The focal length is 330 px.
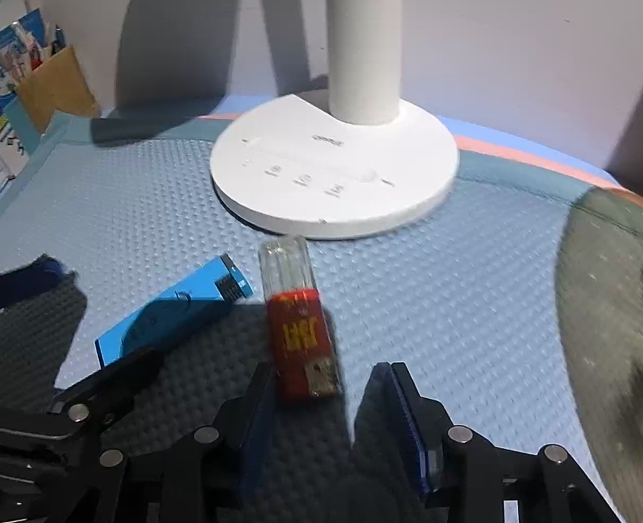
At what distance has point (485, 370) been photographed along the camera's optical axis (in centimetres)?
11.7

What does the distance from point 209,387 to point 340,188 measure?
0.112 m

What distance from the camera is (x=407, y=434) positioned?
0.259 ft

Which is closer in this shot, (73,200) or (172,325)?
(172,325)

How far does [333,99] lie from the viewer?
201 millimetres

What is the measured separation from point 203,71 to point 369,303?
0.967 ft

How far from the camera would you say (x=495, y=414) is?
106mm

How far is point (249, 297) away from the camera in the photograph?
14.6 centimetres

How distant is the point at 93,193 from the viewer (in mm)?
211

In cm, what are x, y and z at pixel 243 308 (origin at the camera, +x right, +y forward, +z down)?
(-3.5, 14.3, 2.1)

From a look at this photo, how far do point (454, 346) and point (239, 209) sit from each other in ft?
0.403

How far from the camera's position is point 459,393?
113mm

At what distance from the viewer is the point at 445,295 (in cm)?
14.0

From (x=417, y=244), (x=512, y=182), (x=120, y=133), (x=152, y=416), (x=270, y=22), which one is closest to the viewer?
(x=152, y=416)

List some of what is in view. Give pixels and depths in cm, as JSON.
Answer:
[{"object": "red USB stick", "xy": [302, 342], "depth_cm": 12.2}, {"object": "dimpled blue mat", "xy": [456, 294], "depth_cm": 14.0}]

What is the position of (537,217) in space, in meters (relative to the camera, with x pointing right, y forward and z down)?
(0.128, 0.162, -0.029)

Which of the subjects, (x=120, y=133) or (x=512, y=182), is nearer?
(x=512, y=182)

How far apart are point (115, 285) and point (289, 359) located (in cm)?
11.3
